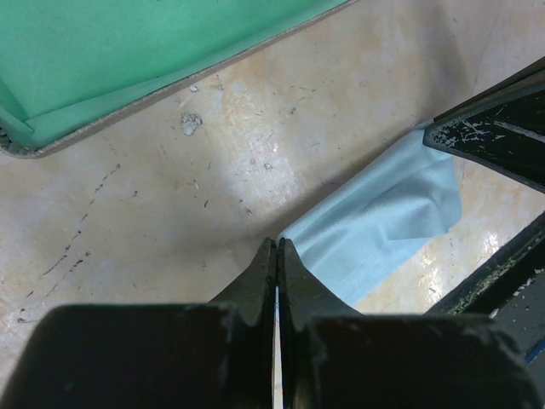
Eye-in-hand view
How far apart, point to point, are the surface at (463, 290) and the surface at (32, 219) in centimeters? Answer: 26.3 cm
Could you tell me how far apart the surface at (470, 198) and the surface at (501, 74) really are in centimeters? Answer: 8.2 cm
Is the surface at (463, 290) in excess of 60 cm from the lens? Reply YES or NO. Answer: NO
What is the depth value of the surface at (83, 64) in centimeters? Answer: 11.5 cm
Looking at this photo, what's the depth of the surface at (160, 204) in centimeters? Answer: 13.6 cm
